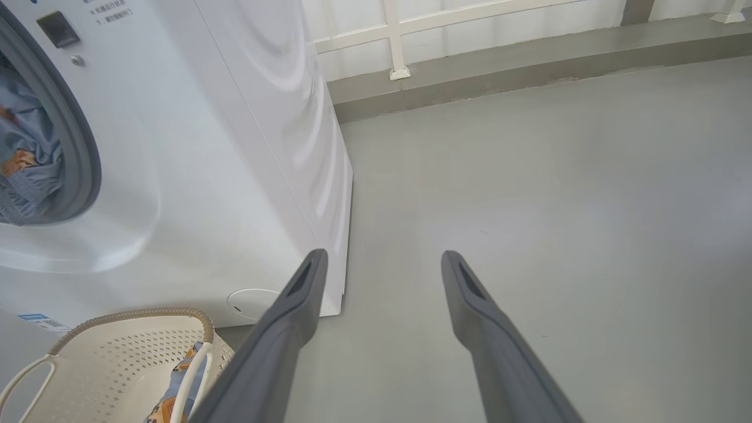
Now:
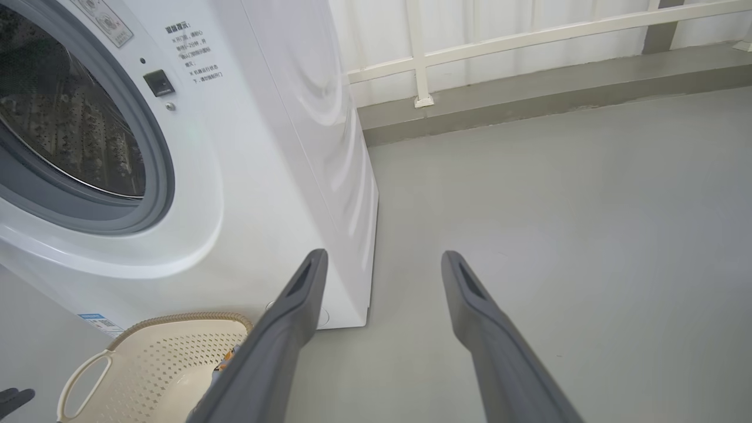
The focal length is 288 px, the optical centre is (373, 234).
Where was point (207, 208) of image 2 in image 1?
[142, 189]
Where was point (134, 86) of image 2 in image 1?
[29, 36]
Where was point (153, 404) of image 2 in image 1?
[109, 409]
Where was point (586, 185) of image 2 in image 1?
[567, 159]
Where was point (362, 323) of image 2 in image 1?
[336, 311]
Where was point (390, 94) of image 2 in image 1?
[363, 65]
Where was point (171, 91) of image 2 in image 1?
[76, 41]
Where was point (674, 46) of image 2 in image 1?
[652, 17]
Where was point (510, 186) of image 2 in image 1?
[490, 162]
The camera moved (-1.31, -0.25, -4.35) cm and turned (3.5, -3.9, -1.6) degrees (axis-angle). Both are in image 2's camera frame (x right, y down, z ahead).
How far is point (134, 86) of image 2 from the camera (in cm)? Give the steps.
Same point in image 1: (29, 36)
Lens distortion: too large to triangulate
Estimated depth ≈ 27.4 cm
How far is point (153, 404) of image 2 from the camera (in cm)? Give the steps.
Same point in image 1: (109, 409)
Lens distortion: too large to triangulate
Estimated depth ≈ 51.5 cm
